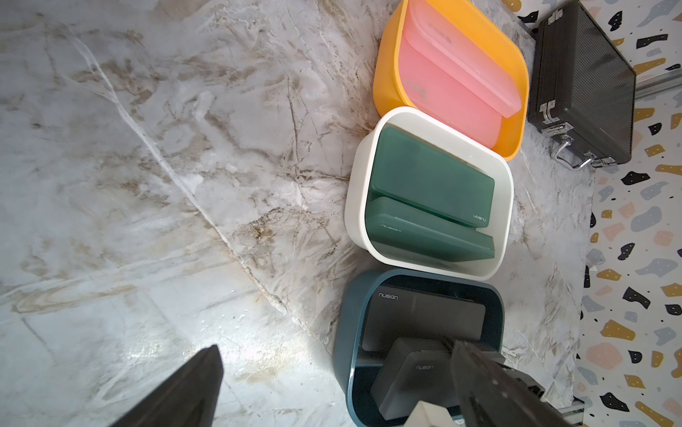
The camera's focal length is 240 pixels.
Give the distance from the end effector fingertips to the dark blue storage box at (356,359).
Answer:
163 millimetres
